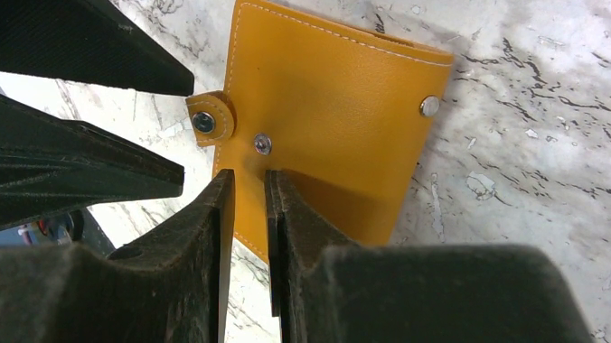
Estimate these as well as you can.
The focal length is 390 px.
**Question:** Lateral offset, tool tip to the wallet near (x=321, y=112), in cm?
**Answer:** right by 2.4 cm

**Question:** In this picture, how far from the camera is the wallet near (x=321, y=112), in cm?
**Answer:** 13.2 cm

